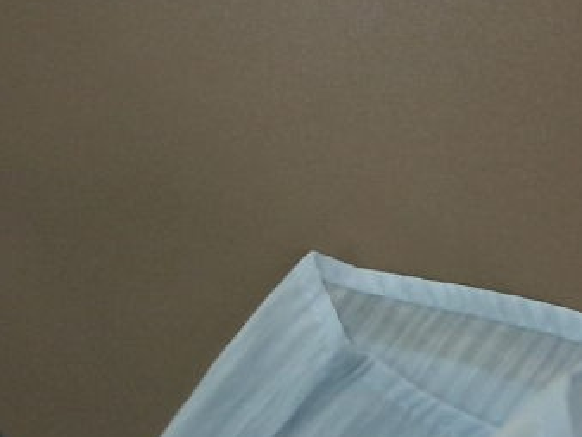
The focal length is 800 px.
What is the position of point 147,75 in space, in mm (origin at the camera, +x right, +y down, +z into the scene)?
(-44, -44, 248)

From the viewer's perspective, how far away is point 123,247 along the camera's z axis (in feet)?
0.794

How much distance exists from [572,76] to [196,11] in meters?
0.115

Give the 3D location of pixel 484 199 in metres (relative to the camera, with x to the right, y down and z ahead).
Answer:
(0.053, -0.005, 0.216)

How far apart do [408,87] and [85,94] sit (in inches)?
3.96

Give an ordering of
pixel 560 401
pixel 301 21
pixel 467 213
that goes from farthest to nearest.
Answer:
pixel 301 21, pixel 467 213, pixel 560 401

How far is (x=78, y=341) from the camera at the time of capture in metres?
0.241

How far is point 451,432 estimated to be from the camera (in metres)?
0.209

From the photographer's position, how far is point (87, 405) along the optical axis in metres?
0.238

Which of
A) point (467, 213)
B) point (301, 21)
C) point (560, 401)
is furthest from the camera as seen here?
point (301, 21)

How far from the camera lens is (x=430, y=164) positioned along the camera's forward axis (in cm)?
22.2

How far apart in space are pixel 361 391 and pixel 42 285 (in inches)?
3.99

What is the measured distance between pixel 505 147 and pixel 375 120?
0.124 feet

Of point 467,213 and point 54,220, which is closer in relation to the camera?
point 467,213

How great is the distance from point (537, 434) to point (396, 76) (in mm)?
104

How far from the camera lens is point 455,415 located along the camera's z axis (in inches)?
8.26

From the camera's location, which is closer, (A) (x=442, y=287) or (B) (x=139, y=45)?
(A) (x=442, y=287)

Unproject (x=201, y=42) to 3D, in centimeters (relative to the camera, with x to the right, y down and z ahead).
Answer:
(-2.7, -5.4, 24.5)

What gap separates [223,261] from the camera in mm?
234

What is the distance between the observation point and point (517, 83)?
0.218 m

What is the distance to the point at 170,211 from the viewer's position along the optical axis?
0.240m

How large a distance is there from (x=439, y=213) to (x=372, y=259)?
0.075 feet

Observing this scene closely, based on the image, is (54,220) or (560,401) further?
(54,220)
